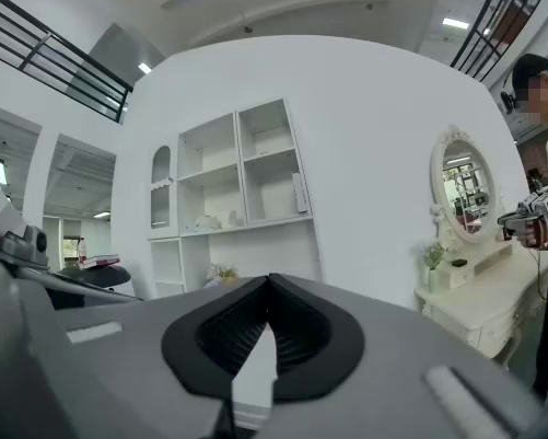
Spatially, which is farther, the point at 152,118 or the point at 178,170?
the point at 152,118

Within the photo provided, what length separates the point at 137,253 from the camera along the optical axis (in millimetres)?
1325

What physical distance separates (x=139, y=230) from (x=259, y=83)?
1690 millimetres

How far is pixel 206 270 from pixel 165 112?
1.594 m

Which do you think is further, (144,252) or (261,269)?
(144,252)

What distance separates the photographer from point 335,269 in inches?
35.47

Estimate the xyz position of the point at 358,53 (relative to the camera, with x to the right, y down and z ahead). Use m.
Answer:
(0.713, -1.343, 0.856)

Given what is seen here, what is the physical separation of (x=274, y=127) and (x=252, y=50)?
1.009m

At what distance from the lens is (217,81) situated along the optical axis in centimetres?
114.1

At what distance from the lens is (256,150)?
102.2 cm

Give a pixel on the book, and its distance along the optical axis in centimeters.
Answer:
(300, 192), 75.7 centimeters

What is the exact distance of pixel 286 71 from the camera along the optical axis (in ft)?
3.236

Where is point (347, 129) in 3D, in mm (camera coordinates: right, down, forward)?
(468, -556, 890)

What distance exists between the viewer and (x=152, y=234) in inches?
36.68

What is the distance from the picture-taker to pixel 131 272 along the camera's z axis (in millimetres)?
1348

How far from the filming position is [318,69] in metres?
0.927

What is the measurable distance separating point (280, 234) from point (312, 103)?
90.8 centimetres
